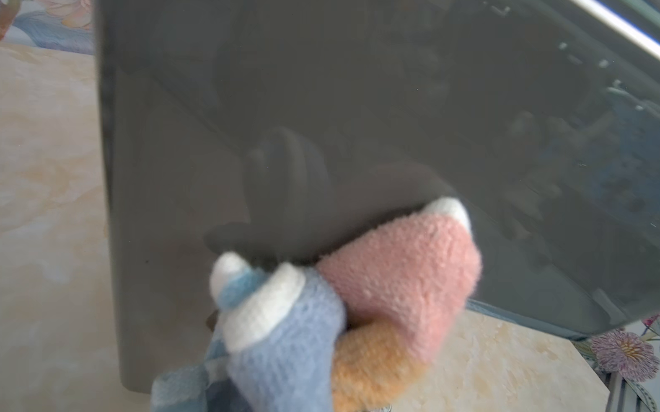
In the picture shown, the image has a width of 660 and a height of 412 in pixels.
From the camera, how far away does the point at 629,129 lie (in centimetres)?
6.6

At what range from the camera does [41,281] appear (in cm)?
19.7

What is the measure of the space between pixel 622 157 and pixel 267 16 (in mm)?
83

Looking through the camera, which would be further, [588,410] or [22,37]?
[588,410]

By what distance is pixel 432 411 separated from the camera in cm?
31.3

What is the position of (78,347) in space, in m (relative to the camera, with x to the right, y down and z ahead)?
(-0.184, 0.097, 0.188)

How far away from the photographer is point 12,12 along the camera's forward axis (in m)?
0.305

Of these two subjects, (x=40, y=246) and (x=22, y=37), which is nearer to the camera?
(x=40, y=246)

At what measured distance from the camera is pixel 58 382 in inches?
6.80

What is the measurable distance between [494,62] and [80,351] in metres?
0.279

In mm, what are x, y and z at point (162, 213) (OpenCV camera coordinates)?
(-43, 2, 69)

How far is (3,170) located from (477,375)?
1.818ft

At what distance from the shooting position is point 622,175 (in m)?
0.074

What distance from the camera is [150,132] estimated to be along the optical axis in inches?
2.23

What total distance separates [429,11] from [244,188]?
4.8 centimetres

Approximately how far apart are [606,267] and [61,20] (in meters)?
0.544

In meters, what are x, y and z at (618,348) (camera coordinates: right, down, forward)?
(0.534, 0.251, 0.566)

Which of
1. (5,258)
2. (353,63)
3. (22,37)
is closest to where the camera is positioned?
(353,63)

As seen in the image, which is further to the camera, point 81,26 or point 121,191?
point 81,26

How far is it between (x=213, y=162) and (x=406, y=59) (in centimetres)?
4.3

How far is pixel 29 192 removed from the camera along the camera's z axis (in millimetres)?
227

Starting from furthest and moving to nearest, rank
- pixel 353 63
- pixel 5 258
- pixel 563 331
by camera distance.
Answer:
pixel 5 258
pixel 563 331
pixel 353 63

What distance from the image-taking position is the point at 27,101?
271mm
